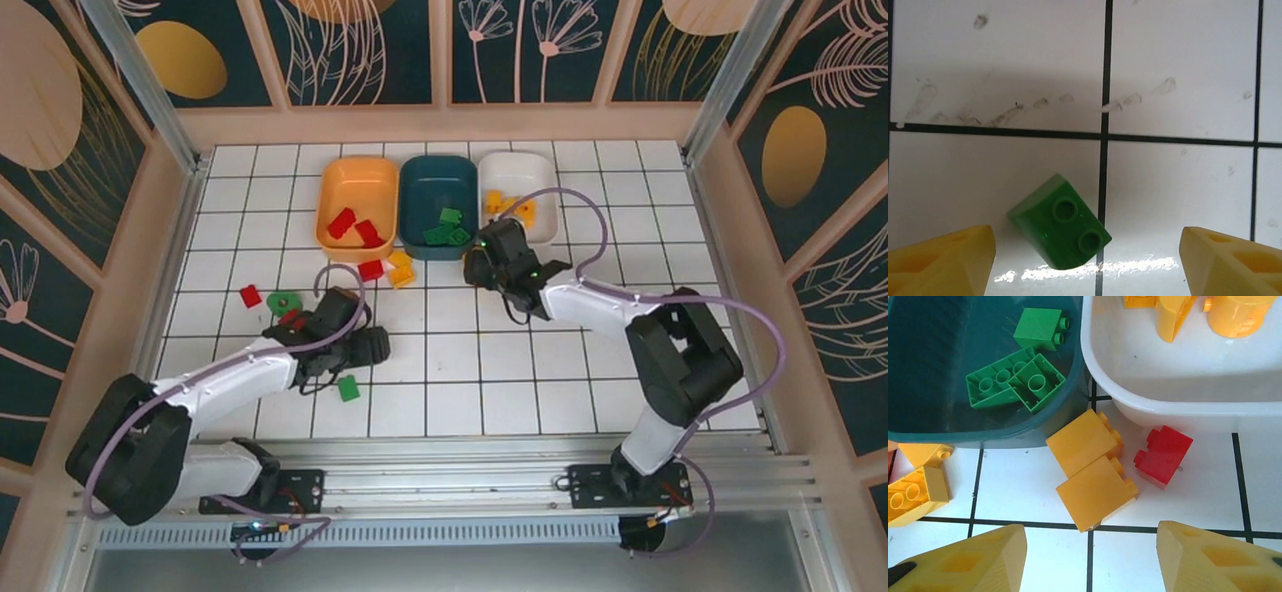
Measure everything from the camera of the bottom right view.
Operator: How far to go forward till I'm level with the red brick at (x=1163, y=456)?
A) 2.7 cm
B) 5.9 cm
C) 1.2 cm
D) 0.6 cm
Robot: B) 5.9 cm
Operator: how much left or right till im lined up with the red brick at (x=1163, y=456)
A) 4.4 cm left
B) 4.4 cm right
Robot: B) 4.4 cm right
